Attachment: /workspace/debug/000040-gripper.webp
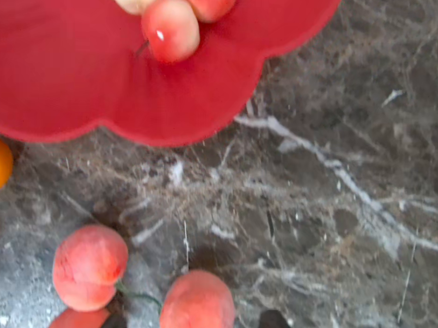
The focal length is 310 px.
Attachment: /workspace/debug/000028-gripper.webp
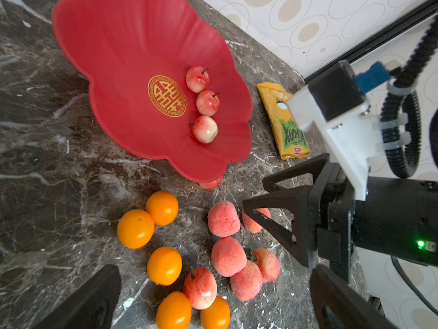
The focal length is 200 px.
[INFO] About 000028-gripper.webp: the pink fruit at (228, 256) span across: 3.9 centimetres.
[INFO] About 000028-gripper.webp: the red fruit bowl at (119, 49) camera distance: 23.8 centimetres.
